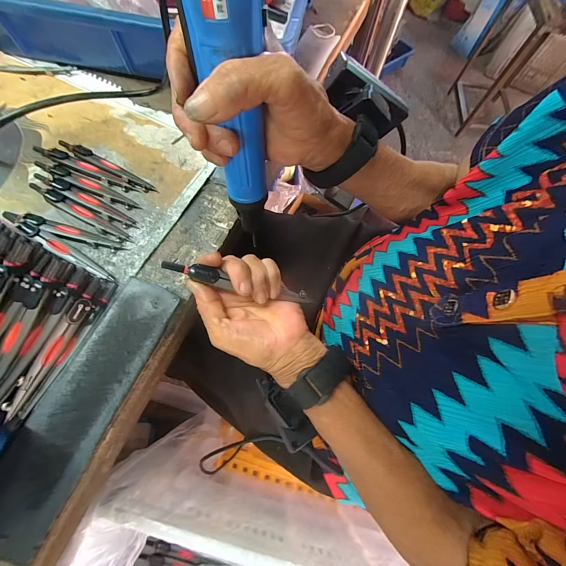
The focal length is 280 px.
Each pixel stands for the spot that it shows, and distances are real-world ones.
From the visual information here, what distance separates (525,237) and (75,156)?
426 mm

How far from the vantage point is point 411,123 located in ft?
4.25

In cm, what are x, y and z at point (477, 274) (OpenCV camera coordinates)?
(12.7, -0.5, 18.0)

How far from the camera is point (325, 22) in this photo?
0.45 meters

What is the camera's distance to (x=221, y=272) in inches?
9.07

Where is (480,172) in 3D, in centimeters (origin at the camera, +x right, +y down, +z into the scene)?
(14.7, -8.3, 20.6)

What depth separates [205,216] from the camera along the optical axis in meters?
0.31

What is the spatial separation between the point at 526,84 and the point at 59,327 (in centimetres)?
201.7

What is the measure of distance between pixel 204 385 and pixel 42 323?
21.3 cm

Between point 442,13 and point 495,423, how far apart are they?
228.7cm

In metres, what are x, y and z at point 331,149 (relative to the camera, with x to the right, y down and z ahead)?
(0.036, -0.099, 0.204)

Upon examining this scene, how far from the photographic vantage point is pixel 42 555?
20.4 cm

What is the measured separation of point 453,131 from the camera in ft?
4.29

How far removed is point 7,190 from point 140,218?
0.493 feet

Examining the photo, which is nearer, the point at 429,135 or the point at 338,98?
the point at 338,98

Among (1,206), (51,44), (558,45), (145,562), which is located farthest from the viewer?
(558,45)

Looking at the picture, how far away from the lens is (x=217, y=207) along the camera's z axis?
1.046ft

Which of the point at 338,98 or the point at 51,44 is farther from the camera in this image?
the point at 51,44

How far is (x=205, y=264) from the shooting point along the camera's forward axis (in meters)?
0.22

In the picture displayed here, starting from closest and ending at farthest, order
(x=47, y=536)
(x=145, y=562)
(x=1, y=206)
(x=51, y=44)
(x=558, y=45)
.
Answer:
(x=47, y=536)
(x=1, y=206)
(x=51, y=44)
(x=145, y=562)
(x=558, y=45)

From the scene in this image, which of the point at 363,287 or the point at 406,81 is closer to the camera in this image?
the point at 363,287

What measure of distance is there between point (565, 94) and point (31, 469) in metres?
0.43

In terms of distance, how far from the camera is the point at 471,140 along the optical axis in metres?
1.22
